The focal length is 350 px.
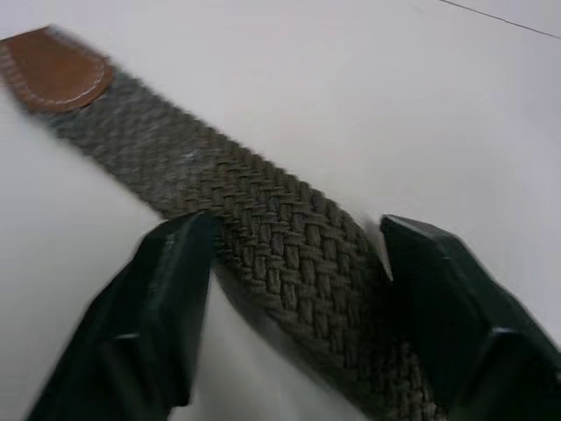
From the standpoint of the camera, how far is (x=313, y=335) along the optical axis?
0.247 ft

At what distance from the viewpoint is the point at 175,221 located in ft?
0.248

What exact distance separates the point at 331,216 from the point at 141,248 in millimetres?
44

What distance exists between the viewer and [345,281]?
0.080m

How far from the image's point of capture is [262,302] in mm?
79

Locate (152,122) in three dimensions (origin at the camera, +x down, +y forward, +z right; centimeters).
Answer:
(-2.7, 10.7, -3.8)

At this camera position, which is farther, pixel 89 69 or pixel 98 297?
pixel 89 69

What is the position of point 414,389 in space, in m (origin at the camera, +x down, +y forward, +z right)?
(0.041, 0.078, 0.031)

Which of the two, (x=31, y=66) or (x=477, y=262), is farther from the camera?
(x=31, y=66)

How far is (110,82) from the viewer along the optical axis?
10.9 centimetres

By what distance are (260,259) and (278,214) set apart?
0.040ft

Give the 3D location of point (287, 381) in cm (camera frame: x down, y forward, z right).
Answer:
(4.4, 8.8, 0.3)

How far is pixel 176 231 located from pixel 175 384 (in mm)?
29

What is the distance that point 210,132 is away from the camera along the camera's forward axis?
0.107 metres

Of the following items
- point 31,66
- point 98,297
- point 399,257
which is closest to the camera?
point 98,297

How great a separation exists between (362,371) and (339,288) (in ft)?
0.060

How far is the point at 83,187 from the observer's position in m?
0.099

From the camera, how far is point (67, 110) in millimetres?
104

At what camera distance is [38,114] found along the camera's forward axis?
10.4 cm

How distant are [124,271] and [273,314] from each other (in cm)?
3.3

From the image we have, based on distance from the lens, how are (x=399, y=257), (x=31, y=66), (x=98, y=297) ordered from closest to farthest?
(x=98, y=297) → (x=399, y=257) → (x=31, y=66)

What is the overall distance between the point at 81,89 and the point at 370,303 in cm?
10.4

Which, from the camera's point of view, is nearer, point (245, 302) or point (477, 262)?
point (477, 262)
